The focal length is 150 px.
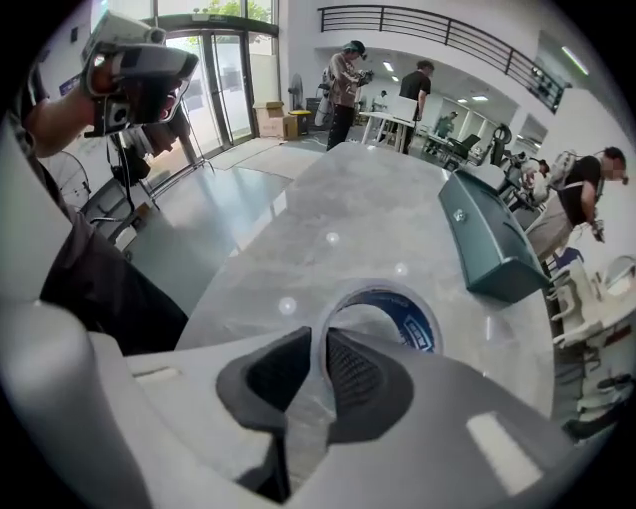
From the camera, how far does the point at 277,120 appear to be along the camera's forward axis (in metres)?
2.426

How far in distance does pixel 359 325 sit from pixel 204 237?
60.15 inches

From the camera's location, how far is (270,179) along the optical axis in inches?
70.01

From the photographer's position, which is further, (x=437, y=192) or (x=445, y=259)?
(x=437, y=192)

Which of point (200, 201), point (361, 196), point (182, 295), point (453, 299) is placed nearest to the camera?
point (453, 299)

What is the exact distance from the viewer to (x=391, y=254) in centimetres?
24.4

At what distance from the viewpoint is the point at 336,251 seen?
243 mm

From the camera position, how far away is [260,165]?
198.9cm

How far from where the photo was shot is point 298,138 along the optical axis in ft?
9.315

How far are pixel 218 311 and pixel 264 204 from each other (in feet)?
4.951

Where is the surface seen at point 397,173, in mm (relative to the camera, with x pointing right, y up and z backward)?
(254, 258, -414)

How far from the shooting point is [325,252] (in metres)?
0.242

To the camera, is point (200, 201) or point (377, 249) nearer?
point (377, 249)

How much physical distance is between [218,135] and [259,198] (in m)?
2.155

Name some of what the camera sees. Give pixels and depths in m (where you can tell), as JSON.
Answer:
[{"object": "table", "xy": [423, 248], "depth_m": 0.254}, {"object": "blue inner core", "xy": [418, 320]}]

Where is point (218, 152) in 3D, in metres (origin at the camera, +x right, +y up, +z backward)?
(-1.919, 1.968, -2.259)

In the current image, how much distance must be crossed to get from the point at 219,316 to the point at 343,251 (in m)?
0.209

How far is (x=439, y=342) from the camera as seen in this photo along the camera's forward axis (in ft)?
0.292
